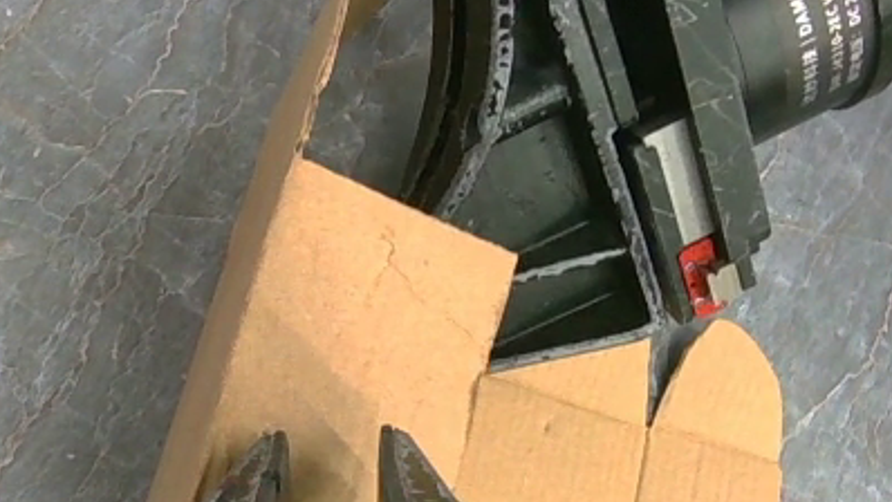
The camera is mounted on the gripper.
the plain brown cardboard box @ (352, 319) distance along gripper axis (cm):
2.6
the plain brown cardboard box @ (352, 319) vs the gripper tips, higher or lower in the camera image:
higher
